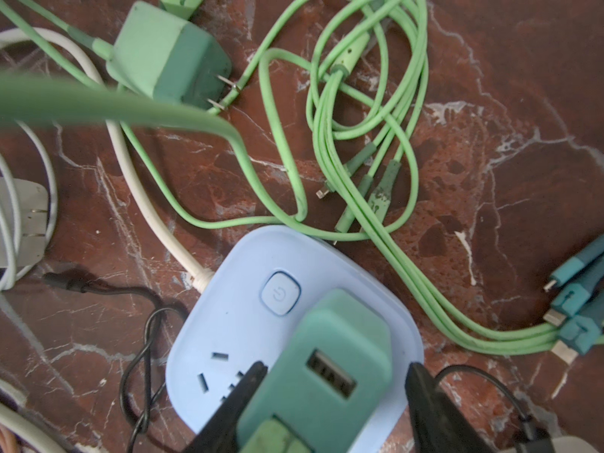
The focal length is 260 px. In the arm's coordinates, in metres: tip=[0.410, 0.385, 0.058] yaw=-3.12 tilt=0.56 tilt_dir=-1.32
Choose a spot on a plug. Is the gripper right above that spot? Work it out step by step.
Plug: pixel (325, 364)
Spot straight below the gripper: (330, 374)
Offset right in the picture: about 0.003 m
Offset up in the picture: about 0.017 m
Picture right, in the arm's axes = (cos(yaw), sin(yaw)) = (cos(-3.12), sin(-3.12)) = (-1.000, -0.022)
Picture up, in the arm's axes = (-sin(yaw), cos(yaw)) = (0.022, -1.000)
Move = offset right * picture right + offset up * picture up = 0.003 * (-1.000, -0.022) + 0.017 * (0.022, -1.000) = (-0.003, -0.017) m
New position = tip + move = (0.410, 0.385) + (-0.003, -0.017) = (0.407, 0.368) m
Length of the move = sqrt((-0.003)^2 + (-0.017)^2) = 0.017 m
Lined up (within 0.02 m)? 0.017 < 0.02, so yes
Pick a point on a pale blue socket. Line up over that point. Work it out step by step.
Pale blue socket: pixel (239, 313)
Spot straight below the gripper: (330, 374)
Offset right in the picture: about -0.043 m
Offset up in the picture: about 0.016 m
Picture right, in the arm's axes = (cos(yaw), sin(yaw)) = (cos(-3.12), sin(-3.12)) = (-1.000, -0.022)
Picture up, in the arm's axes = (-sin(yaw), cos(yaw)) = (0.022, -1.000)
Move = offset right * picture right + offset up * picture up = -0.043 * (-1.000, -0.022) + 0.016 * (0.022, -1.000) = (0.043, -0.015) m
New position = tip + move = (0.410, 0.385) + (0.043, -0.015) = (0.453, 0.370) m
Length of the move = sqrt(0.043^2 + (-0.015)^2) = 0.046 m
Lined up to begin with (within 0.02 m)? 0.046 >= 0.02, so no
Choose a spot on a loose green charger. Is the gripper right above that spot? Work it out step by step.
Loose green charger: pixel (168, 59)
Spot straight below the gripper: (330, 374)
Offset right in the picture: about -0.082 m
Offset up in the picture: about 0.130 m
Picture right, in the arm's axes = (cos(yaw), sin(yaw)) = (cos(-3.12), sin(-3.12)) = (-1.000, -0.022)
Picture up, in the arm's axes = (-sin(yaw), cos(yaw)) = (0.022, -1.000)
Move = offset right * picture right + offset up * picture up = -0.082 * (-1.000, -0.022) + 0.130 * (0.022, -1.000) = (0.085, -0.128) m
New position = tip + move = (0.410, 0.385) + (0.085, -0.128) = (0.495, 0.257) m
Length of the move = sqrt(0.085^2 + (-0.128)^2) = 0.154 m
Lined up (within 0.02 m)? 0.154 >= 0.02, so no
